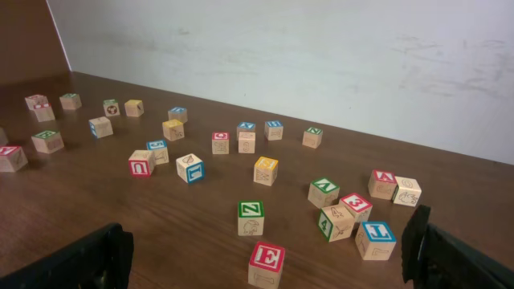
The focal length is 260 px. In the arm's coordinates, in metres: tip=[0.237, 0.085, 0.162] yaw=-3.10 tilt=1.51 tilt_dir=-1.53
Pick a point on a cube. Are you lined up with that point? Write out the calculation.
Cube: at (375, 240)
Where the gripper would land if lowered straight down: below the picture
Offset right in the picture ~ 0.136 m
Offset up in the picture ~ 0.134 m
Picture right, in the arm's axes = (cos(yaw), sin(yaw)) = (cos(-3.10), sin(-3.10)) = (-0.999, -0.042)
Picture up, in the arm's axes = (-sin(yaw), cos(yaw)) = (0.042, -0.999)
Move = offset right * picture right + offset up * picture up = 0.136 * (-0.999, -0.042) + 0.134 * (0.042, -0.999) = (-0.130, -0.140) m
Goal = tip + move = (0.237, 0.085) + (-0.130, -0.140) = (0.107, -0.055) m
Distance to move = sqrt((-0.130)**2 + (-0.140)**2) = 0.191 m
Lined up (within 0.02 m)? 0.191 >= 0.02, so no
